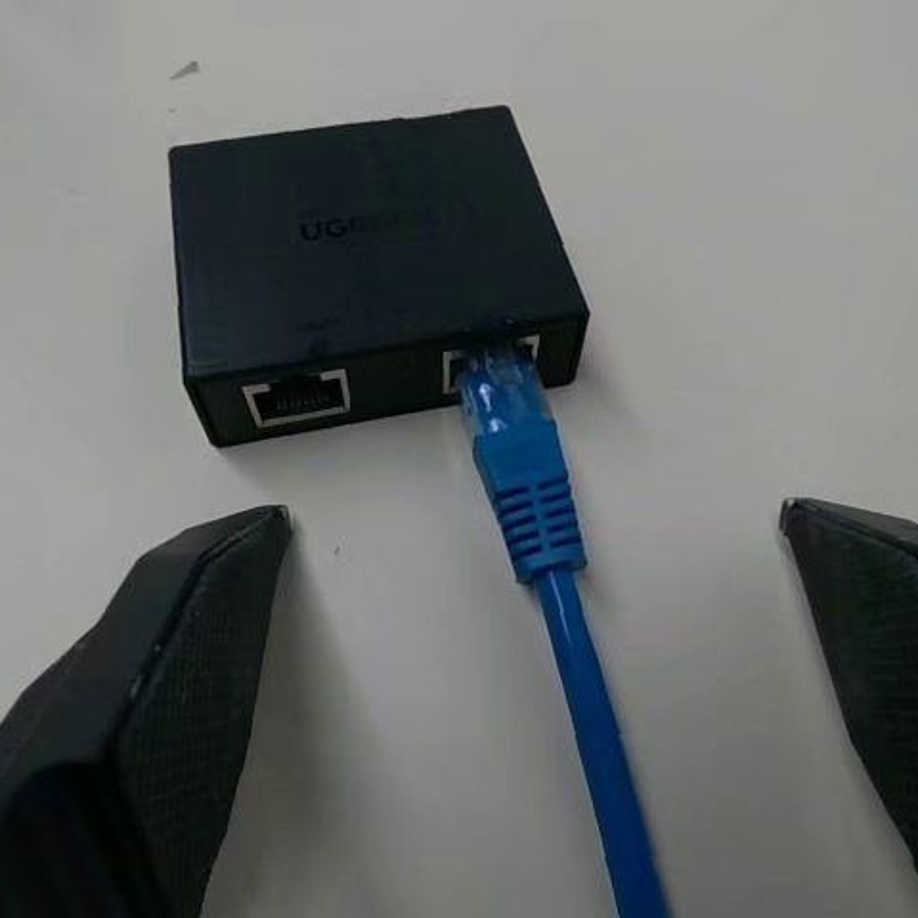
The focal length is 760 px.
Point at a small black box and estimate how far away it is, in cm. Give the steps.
Position in the image: (347, 257)
Endpoints: (181, 298), (562, 248)
Size in pixels = √((562 − 181)² + (298 − 248)²) = 384 px
Actual size ≈ 5.4 cm
Distance from the camera = focal length × actual size ÷ size in pixels = 760 × 5.4 ÷ 384 = 10.7 cm
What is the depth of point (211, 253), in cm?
10.6
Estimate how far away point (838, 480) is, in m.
0.113
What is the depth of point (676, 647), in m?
0.100
